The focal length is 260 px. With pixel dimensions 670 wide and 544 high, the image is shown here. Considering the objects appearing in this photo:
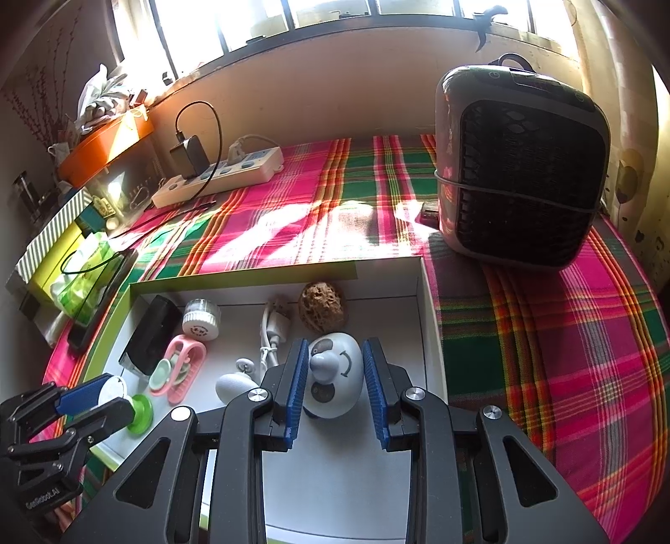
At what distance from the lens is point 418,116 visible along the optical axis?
1.144 ft

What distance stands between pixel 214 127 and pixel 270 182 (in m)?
0.258

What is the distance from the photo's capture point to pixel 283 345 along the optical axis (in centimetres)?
15.1

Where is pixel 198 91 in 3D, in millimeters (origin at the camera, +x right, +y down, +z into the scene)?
(-269, -380, 360)

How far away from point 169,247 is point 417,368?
0.978 ft

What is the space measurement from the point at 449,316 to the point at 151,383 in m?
0.192

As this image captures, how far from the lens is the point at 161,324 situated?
0.159 meters

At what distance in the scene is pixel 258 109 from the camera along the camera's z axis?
1.270 feet

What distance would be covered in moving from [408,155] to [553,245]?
239 millimetres

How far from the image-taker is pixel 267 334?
14.6 centimetres

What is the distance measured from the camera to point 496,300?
0.467 feet

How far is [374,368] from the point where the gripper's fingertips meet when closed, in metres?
0.038

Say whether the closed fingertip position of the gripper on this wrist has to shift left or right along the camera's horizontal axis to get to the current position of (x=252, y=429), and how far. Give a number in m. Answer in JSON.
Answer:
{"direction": "left", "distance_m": 0.024}

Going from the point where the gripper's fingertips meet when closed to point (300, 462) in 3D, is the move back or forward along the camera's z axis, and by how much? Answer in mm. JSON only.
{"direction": "back", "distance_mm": 24}

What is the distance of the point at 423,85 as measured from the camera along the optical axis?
12.08 inches

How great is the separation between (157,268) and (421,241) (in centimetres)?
27.7

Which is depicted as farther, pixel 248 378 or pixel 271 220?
pixel 271 220

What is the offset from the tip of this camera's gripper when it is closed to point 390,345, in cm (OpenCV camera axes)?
(3.2, 0.0, 1.0)

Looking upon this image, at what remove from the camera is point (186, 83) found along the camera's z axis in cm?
34.8

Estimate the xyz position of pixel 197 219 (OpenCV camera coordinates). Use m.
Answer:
(-0.179, -0.081, 0.300)

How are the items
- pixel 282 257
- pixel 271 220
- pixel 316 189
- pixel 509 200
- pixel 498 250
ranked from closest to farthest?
pixel 509 200, pixel 498 250, pixel 282 257, pixel 271 220, pixel 316 189

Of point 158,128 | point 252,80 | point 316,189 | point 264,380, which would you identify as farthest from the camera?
point 158,128

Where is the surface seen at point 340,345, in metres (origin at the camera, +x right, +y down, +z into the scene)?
(0.004, 0.031, 0.122)

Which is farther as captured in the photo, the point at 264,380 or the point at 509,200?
the point at 509,200

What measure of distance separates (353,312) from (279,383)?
0.268 ft

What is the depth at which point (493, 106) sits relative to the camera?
0.284ft

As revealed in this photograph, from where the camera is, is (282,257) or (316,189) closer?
(282,257)
